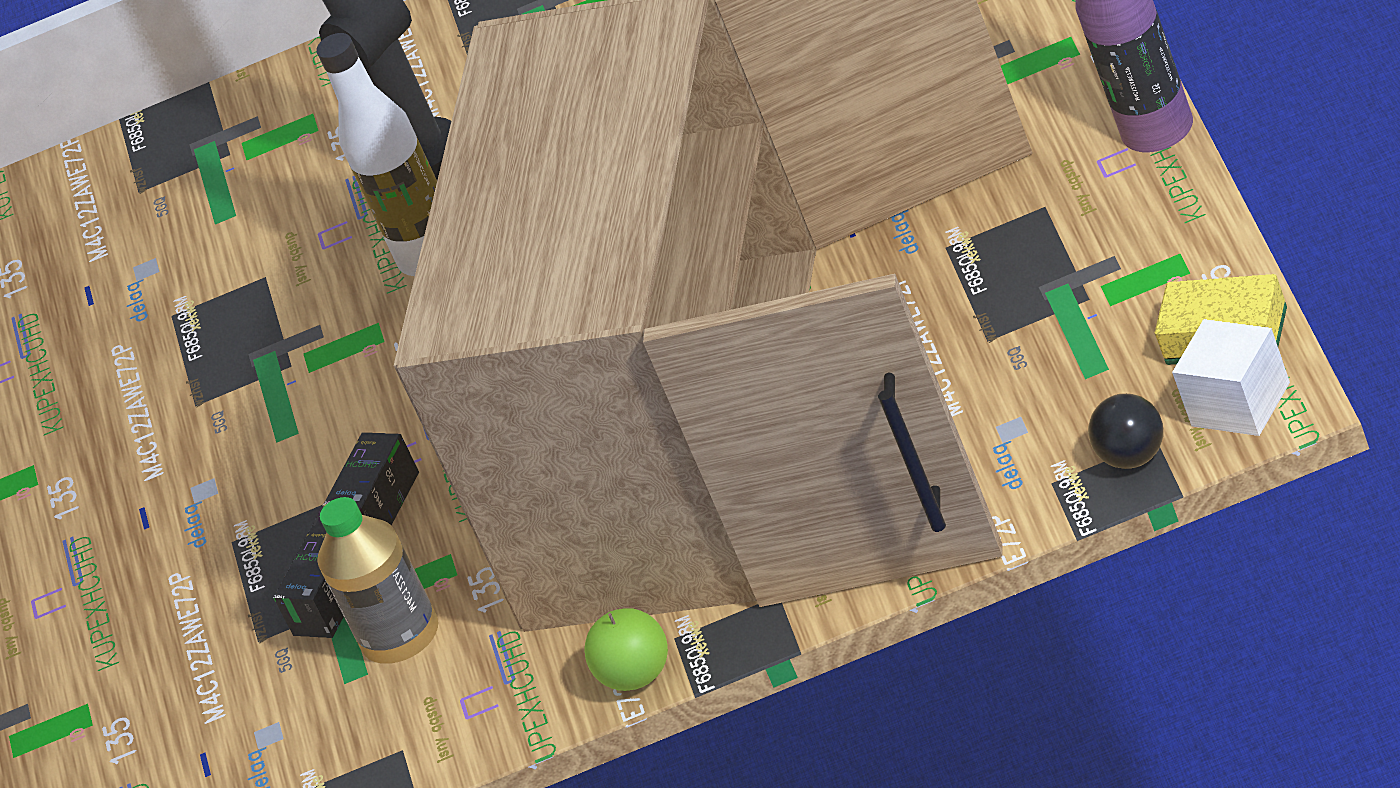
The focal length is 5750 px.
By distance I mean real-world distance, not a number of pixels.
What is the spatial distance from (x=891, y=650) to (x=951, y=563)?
3.482 ft

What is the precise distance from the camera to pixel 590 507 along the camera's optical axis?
4.32 m

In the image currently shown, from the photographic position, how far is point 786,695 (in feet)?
17.63

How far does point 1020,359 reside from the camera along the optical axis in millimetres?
4469

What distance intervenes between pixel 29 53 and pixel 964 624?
1.04m

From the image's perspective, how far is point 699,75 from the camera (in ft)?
14.82

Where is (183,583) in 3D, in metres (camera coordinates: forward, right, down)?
(4.590, -0.412, 0.151)

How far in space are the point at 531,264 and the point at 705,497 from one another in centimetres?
21.7

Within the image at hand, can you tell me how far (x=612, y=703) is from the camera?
4.33 metres

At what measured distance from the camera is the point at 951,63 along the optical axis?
14.976 ft

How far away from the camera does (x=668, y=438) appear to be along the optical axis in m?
4.25

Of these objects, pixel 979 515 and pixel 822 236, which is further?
pixel 822 236

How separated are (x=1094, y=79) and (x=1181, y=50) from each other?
1.20 m

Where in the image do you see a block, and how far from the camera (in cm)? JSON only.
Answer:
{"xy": [1231, 377], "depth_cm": 429.1}

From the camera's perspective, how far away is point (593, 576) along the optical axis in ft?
14.33

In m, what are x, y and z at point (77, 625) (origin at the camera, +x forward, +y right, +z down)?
(4.594, -0.497, 0.185)

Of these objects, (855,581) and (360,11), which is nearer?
(855,581)

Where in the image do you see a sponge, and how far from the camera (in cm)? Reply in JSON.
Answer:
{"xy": [1217, 305], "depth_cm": 438.8}
